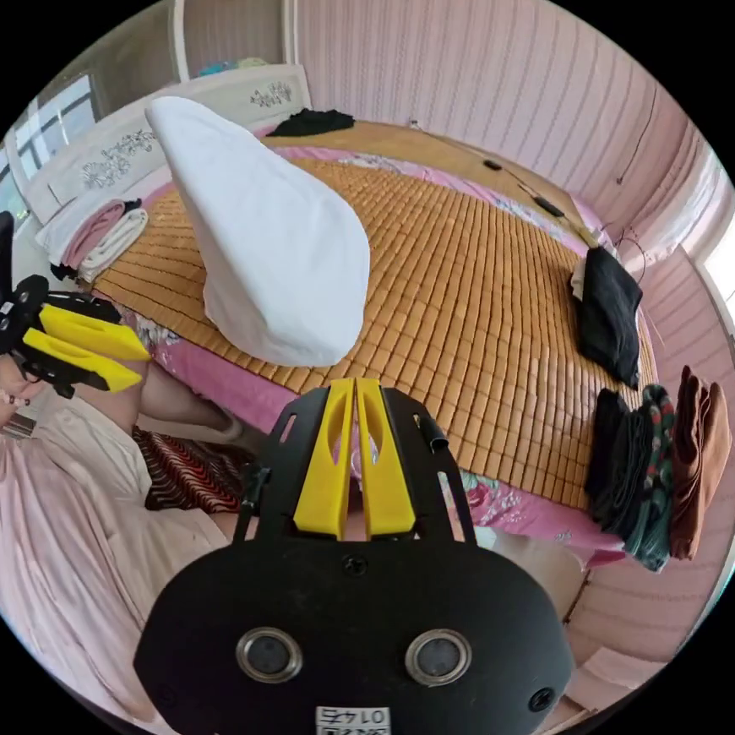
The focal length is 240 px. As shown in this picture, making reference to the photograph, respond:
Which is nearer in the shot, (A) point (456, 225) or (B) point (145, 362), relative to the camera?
(B) point (145, 362)

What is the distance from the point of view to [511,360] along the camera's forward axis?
0.36m

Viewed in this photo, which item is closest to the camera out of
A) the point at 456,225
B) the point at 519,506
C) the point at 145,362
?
the point at 519,506

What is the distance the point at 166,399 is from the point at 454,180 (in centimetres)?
112.1

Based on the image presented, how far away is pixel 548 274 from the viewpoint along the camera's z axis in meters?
0.49

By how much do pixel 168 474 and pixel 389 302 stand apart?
0.46 meters

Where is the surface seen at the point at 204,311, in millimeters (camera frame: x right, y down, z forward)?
(-290, -104, 360)

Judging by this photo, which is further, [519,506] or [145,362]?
[145,362]

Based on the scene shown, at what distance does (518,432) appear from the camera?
0.31 m

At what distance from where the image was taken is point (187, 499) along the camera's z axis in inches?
9.96

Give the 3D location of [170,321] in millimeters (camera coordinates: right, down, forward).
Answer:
(-370, -93, 350)

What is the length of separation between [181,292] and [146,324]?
0.10m

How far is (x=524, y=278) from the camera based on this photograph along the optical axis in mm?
468

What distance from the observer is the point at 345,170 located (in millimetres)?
659

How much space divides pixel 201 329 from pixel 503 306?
1.823ft

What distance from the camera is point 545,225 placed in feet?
2.10

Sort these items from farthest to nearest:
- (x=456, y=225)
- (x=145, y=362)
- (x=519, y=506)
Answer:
1. (x=456, y=225)
2. (x=145, y=362)
3. (x=519, y=506)

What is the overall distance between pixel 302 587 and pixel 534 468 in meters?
0.38

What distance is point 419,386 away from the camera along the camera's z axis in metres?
0.33

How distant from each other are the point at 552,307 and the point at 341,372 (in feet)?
1.65

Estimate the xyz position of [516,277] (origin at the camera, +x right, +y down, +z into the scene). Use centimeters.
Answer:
(34.2, -20.9, 46.5)

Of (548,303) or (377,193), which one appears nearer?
(548,303)

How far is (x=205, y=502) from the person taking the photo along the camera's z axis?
276 mm
